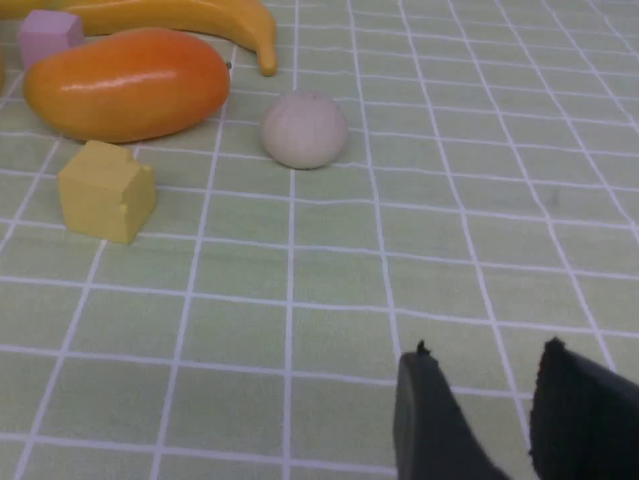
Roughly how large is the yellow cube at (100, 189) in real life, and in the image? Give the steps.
Actual span ~ 5.1 cm
Edge pixels: (57, 179), (155, 203)
Span in the image = sqrt((155 - 57)**2 + (203 - 179)**2) = 101 px
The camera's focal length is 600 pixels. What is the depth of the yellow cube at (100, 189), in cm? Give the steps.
Depth = focal length * actual span / span in the image = 600 * 5.1 / 101 = 30.3 cm
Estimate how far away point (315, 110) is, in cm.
35.0
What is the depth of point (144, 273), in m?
0.29
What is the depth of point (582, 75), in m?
0.47
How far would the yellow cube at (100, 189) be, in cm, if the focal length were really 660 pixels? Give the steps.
Depth = focal length * actual span / span in the image = 660 * 5.1 / 101 = 33.3 cm
